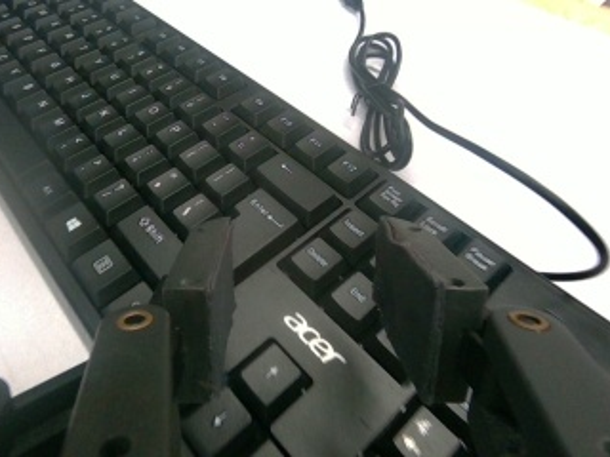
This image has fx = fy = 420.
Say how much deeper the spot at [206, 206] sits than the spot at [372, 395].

0.032 metres

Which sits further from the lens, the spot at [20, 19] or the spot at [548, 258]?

the spot at [20, 19]

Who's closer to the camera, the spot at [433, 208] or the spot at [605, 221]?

the spot at [433, 208]

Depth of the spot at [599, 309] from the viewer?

0.167 metres

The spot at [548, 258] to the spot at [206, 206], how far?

0.141 metres

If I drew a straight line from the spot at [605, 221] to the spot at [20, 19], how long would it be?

0.335 metres

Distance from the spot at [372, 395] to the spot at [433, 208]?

0.076 metres

